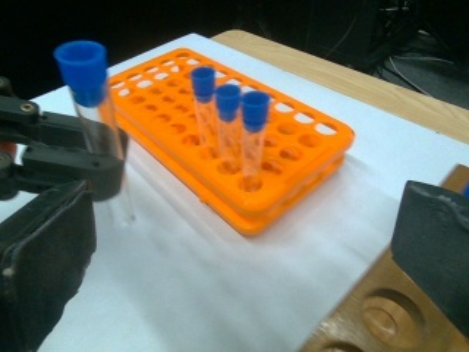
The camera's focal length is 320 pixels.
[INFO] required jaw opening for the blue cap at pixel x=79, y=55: 0.015 m
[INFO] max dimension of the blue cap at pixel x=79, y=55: 0.021 m
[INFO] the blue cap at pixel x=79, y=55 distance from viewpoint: 0.111 m
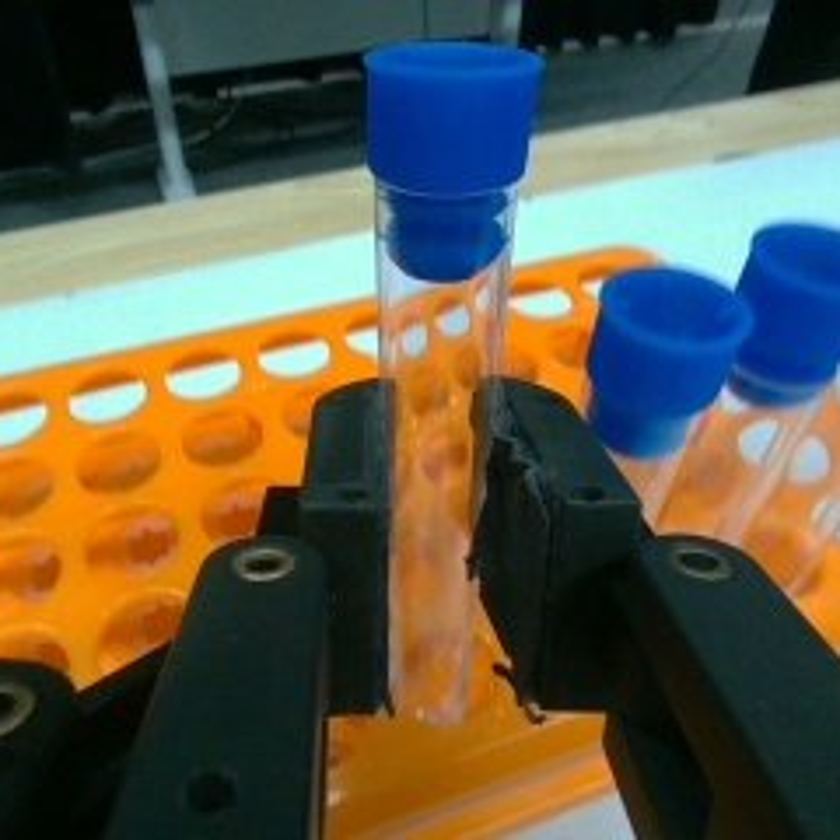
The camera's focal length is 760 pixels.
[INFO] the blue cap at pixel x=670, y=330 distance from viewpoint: 0.082 m
